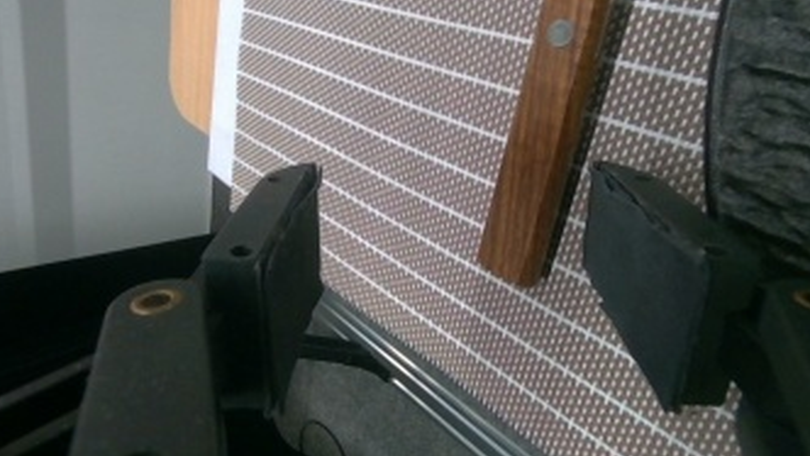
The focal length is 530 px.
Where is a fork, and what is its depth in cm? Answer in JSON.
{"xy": [559, 74], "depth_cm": 11.3}
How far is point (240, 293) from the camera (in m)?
0.071
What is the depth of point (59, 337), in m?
0.956
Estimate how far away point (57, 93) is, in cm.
106.4
